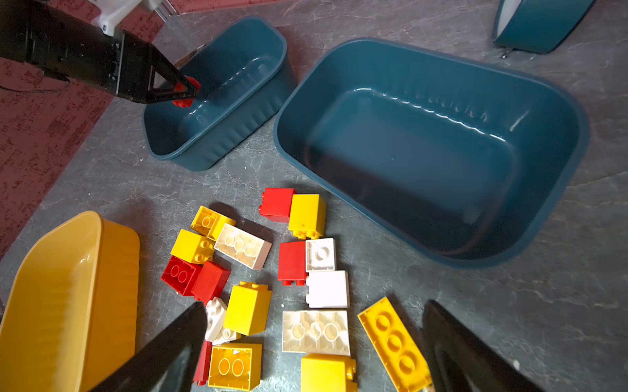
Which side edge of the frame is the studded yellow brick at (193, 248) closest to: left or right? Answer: left
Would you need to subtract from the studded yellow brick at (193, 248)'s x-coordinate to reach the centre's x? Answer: no
